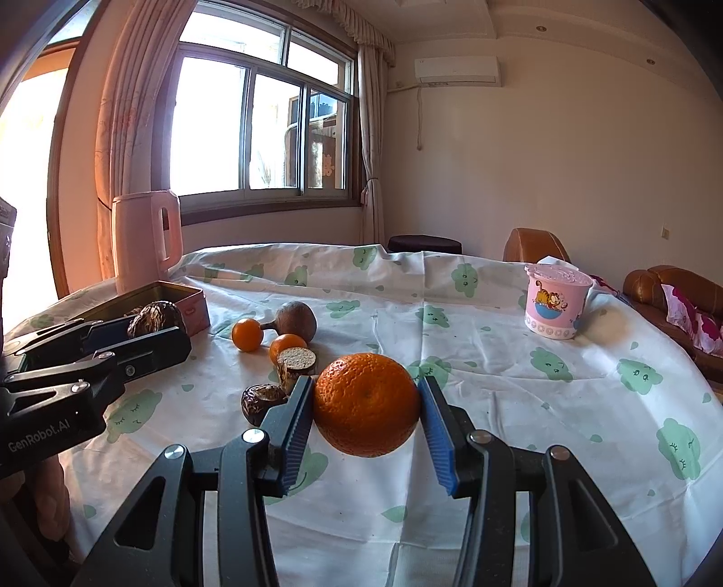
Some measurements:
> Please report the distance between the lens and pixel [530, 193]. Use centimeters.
Maybe 189.3 centimeters.
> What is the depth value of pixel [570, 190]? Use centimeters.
Depth: 168.3 centimeters.
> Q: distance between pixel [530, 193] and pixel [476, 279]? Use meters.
Roughly 2.136 meters in a straight line.
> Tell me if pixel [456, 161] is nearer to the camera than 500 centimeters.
yes
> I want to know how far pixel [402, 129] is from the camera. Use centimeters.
The depth is 223.9 centimeters.
